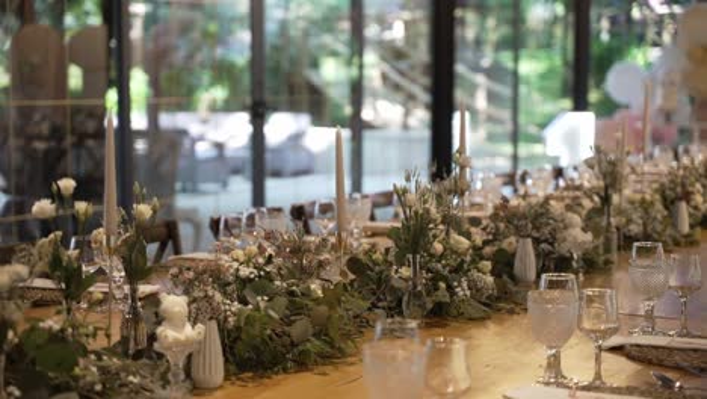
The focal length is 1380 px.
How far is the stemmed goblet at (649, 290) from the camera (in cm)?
315.2
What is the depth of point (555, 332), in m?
2.555
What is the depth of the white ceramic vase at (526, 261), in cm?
388.7
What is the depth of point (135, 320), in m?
2.629
